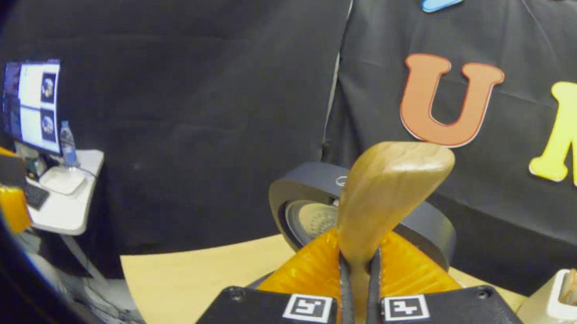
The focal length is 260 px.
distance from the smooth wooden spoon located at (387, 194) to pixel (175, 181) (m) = 1.131
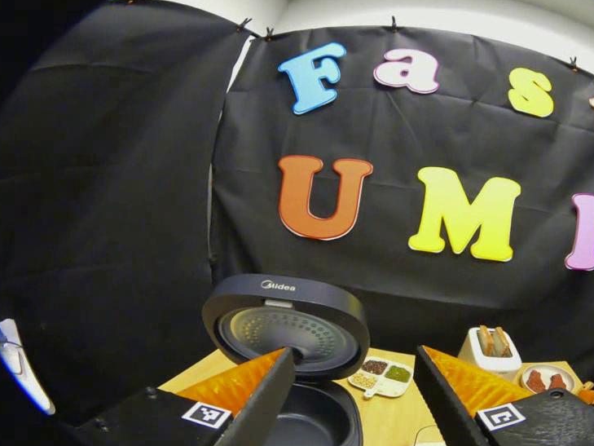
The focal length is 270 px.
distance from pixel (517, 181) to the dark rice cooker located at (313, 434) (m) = 0.898
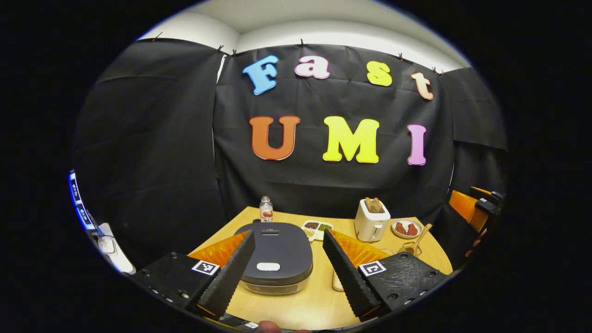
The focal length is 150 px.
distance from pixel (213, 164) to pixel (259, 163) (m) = 0.328
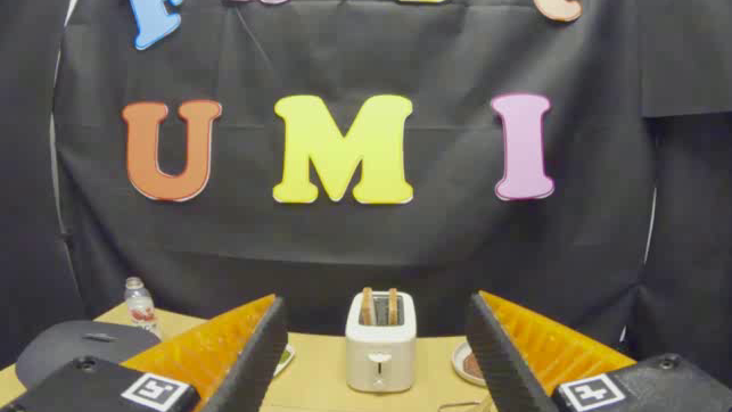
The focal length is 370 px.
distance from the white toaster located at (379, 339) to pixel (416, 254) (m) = 0.384
